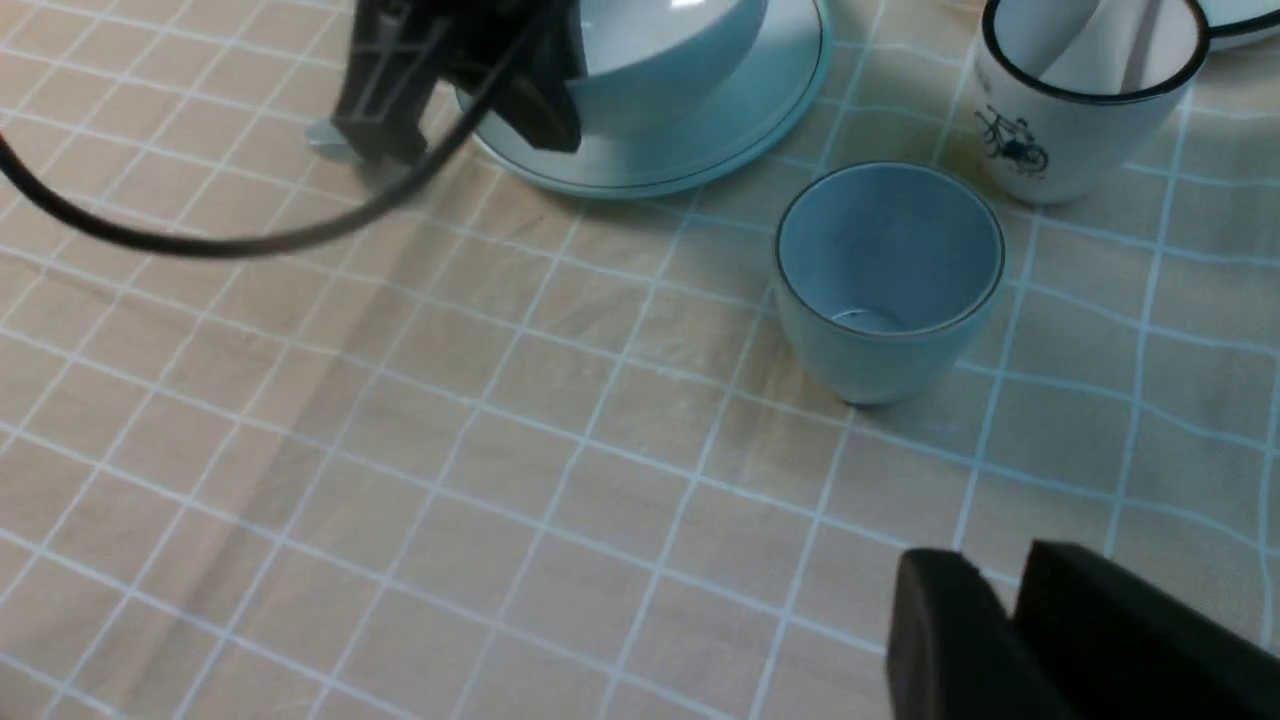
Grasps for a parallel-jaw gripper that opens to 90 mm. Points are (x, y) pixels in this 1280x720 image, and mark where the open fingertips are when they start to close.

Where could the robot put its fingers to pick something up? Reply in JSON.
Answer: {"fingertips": [[754, 280], [1014, 313]]}

